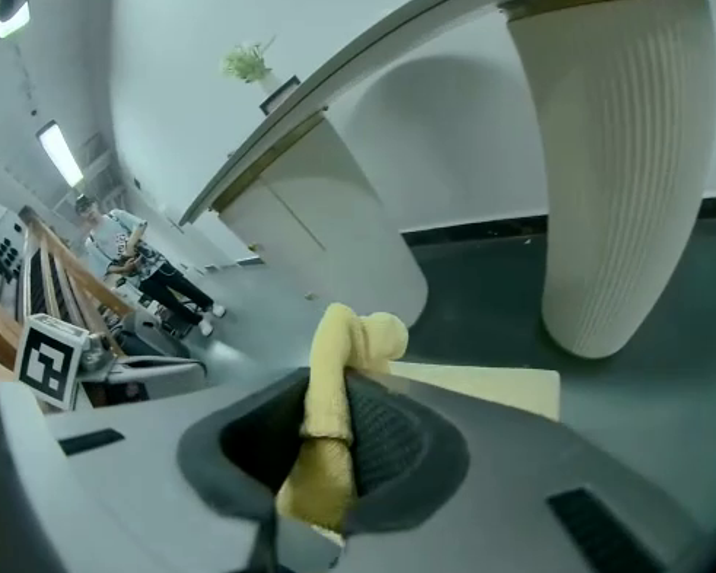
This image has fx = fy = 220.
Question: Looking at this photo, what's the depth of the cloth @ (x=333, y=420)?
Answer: Along the camera's viewing axis, the cloth @ (x=333, y=420) is 91 mm out.

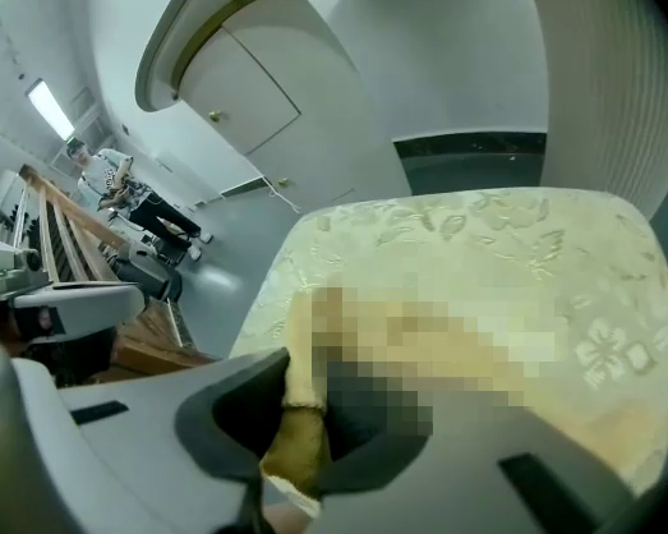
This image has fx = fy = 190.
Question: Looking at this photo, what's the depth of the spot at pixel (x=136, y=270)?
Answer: Along the camera's viewing axis, the spot at pixel (x=136, y=270) is 1133 mm out.

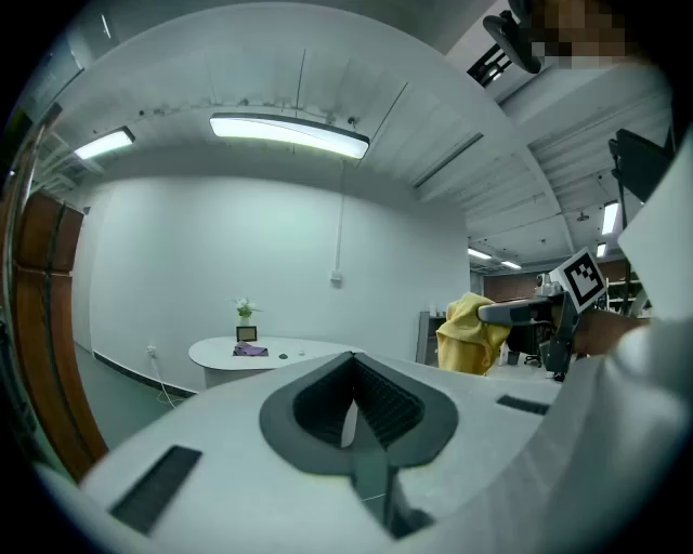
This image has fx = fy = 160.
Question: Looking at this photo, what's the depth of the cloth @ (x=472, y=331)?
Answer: Along the camera's viewing axis, the cloth @ (x=472, y=331) is 208 mm out.

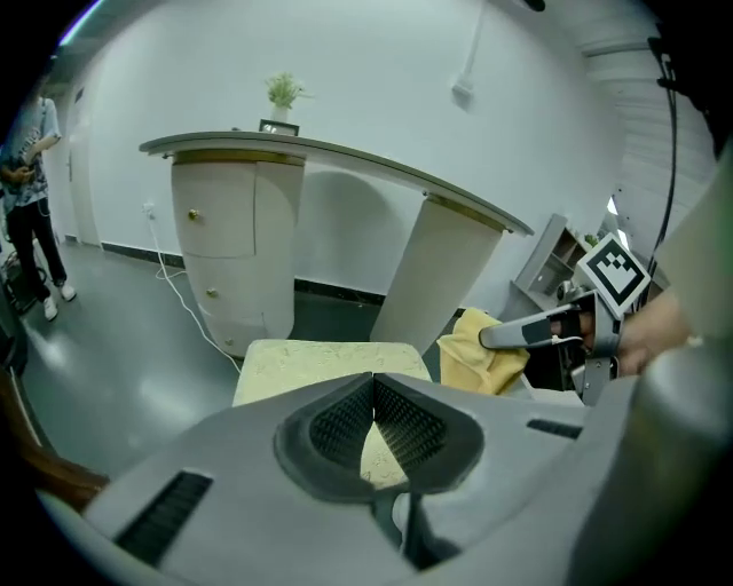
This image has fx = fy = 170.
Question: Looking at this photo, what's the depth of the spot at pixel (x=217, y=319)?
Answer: Along the camera's viewing axis, the spot at pixel (x=217, y=319) is 458 mm out.

